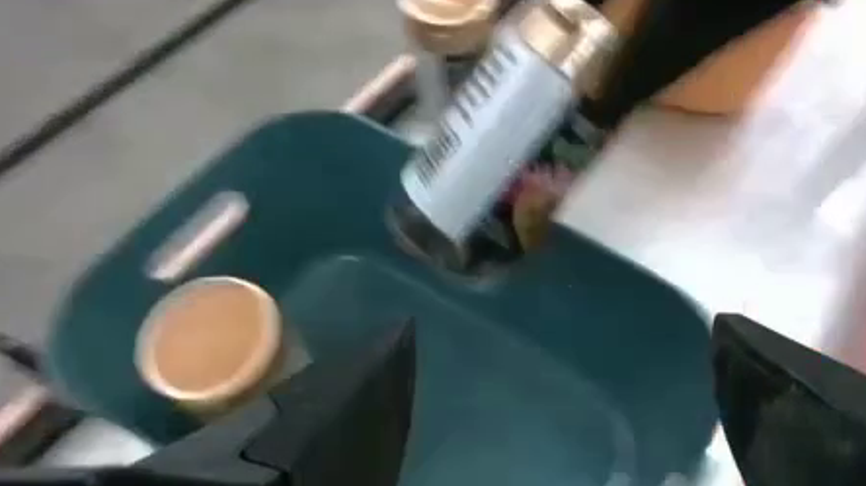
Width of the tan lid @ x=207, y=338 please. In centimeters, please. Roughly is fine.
6
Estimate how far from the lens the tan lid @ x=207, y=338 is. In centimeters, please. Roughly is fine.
27
